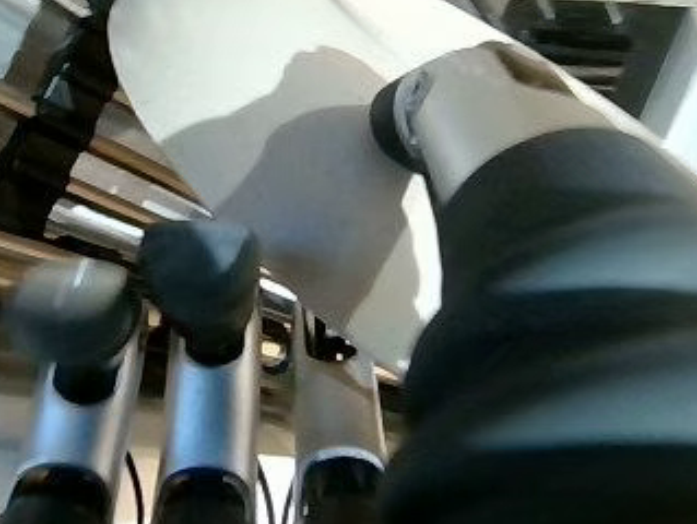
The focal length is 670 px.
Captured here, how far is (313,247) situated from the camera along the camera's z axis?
0.109 m

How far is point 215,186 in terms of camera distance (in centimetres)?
10.8

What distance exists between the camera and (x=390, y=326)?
4.32 inches

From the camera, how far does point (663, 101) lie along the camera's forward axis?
0.302 metres

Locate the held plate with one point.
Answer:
[250,73]

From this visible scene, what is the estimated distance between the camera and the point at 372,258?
11.1 cm

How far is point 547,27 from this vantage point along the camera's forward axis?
0.319m

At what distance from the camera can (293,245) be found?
0.108 meters
